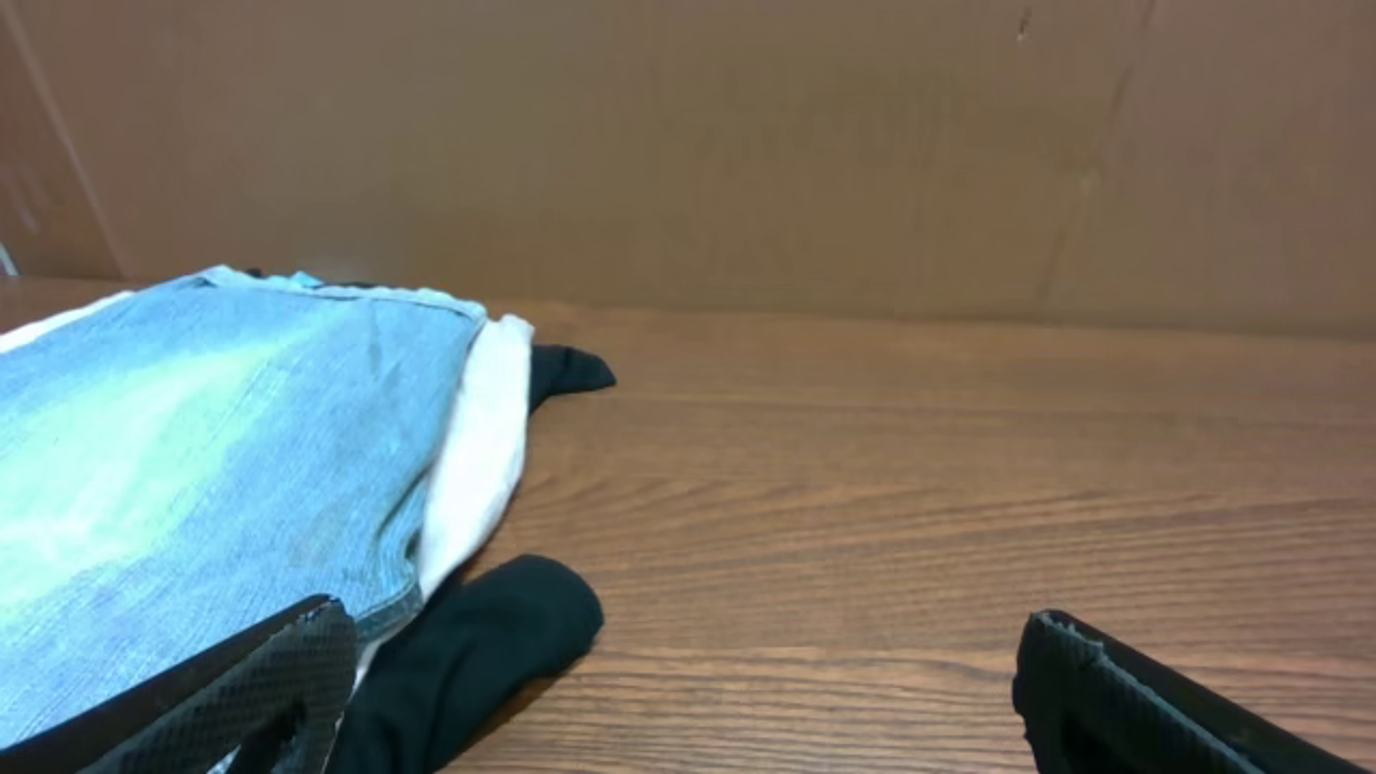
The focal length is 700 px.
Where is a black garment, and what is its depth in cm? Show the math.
Position in the image: (504, 626)
Opposite edges: (413, 623), (489, 717)
Size in pixels = √((489 − 413)² + (717 − 623)²) = 121 px
Physical size ≈ 4.7 cm
Depth = focal length × physical size ÷ size in pixels = 700 × 4.7 ÷ 121 = 27.2 cm
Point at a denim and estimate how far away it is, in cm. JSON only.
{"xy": [226, 411], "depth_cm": 33.5}
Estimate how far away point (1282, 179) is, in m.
0.601
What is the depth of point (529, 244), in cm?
58.7
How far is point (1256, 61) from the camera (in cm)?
54.4
